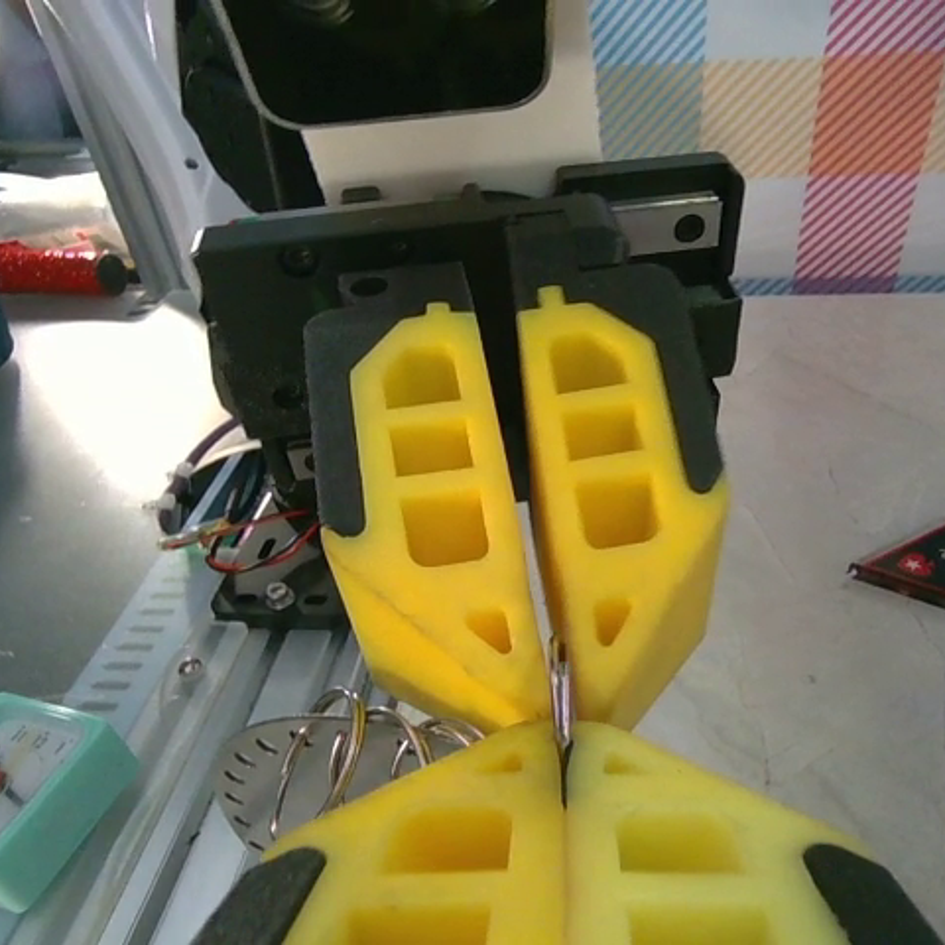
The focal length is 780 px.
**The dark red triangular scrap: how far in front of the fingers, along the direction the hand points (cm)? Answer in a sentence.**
The dark red triangular scrap is 24.0cm ahead.

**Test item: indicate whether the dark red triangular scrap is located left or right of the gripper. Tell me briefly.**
Right, I think.

